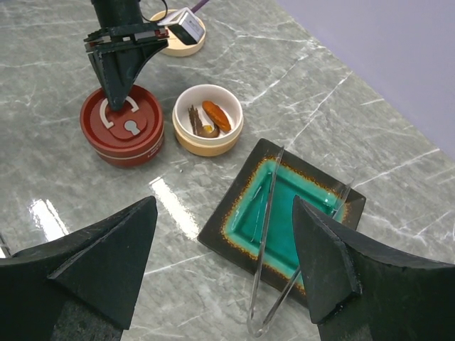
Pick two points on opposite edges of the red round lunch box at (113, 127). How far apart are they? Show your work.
Actual size ≈ 11.2 cm
Edge pixels: (81, 130), (163, 123)
Size in pixels = √((163 - 81)² + (130 - 123)²) = 82 px
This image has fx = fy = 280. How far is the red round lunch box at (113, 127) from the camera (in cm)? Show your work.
Depth = focal length · actual size / size in pixels = 280 · 11.2 / 82 = 38.2 cm
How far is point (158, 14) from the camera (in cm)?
58.2
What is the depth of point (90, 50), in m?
0.364
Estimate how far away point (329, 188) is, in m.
0.468
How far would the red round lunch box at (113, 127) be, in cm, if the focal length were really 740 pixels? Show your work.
Depth = focal length · actual size / size in pixels = 740 · 11.2 / 82 = 101.1 cm
